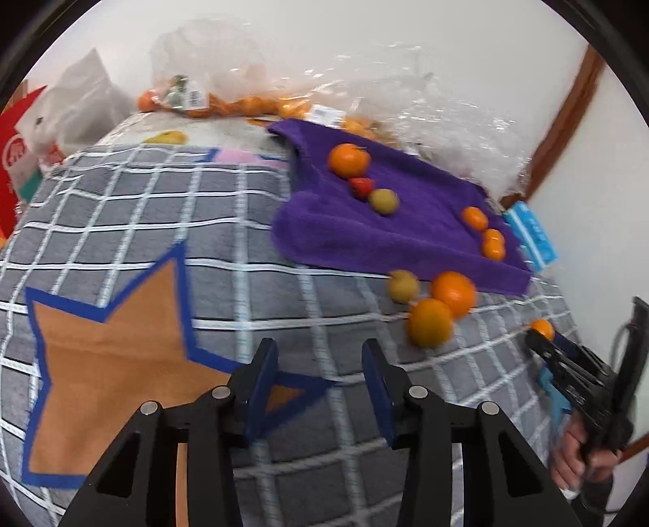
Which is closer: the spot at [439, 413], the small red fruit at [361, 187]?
the spot at [439, 413]

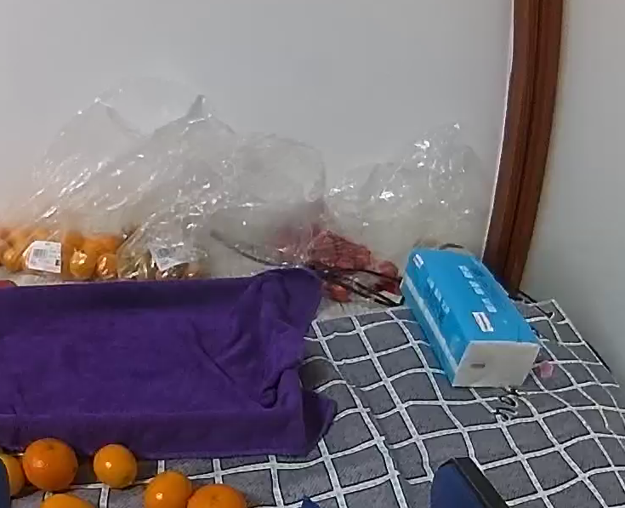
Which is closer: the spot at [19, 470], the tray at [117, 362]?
the spot at [19, 470]

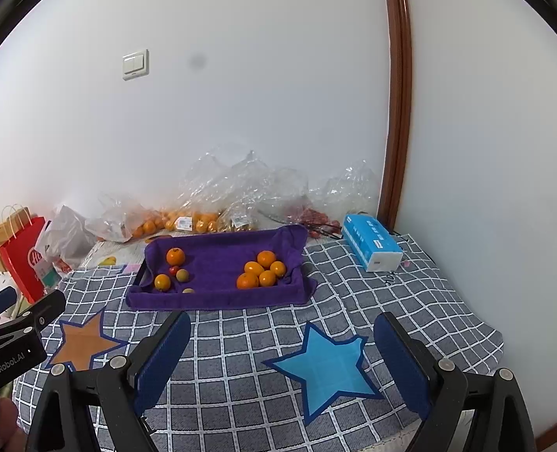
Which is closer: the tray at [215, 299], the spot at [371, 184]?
the tray at [215, 299]

